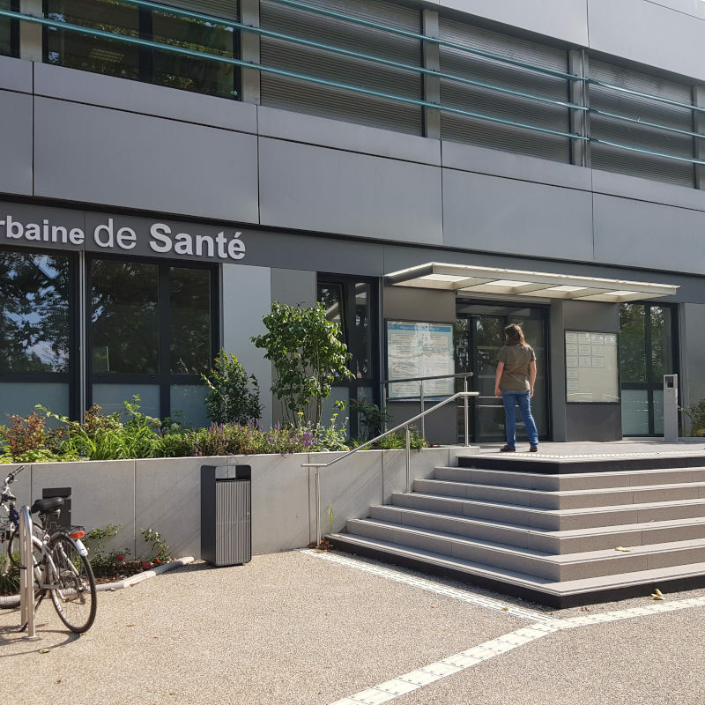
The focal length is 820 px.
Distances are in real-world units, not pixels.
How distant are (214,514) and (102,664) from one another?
3.36 meters

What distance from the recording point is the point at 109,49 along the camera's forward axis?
11.7 m

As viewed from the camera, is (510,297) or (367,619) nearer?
(367,619)

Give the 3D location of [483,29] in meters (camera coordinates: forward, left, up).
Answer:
(15.16, -2.42, 5.96)

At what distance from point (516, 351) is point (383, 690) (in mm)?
7201

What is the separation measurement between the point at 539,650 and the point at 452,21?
1223 centimetres

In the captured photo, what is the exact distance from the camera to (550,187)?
15359 millimetres

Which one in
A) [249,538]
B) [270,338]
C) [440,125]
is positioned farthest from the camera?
[440,125]

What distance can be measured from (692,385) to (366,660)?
1408 centimetres

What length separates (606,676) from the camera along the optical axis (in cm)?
500

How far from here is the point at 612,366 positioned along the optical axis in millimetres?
16234

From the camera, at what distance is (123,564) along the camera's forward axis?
8695 mm

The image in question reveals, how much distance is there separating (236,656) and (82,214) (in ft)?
24.4

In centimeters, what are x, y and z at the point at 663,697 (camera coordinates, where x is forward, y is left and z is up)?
(463, -175, -195)

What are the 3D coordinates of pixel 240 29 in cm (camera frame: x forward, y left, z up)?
(1248, 171, 491)

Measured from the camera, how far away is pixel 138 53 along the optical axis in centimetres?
1188

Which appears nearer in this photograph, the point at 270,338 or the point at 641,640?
the point at 641,640

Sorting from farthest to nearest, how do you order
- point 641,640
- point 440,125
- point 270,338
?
point 440,125, point 270,338, point 641,640

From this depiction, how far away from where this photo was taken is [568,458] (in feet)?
31.7

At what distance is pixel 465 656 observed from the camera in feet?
18.0

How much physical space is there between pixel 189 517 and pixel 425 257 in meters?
6.58

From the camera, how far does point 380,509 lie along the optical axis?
10.4 m

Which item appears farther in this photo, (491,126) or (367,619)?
(491,126)
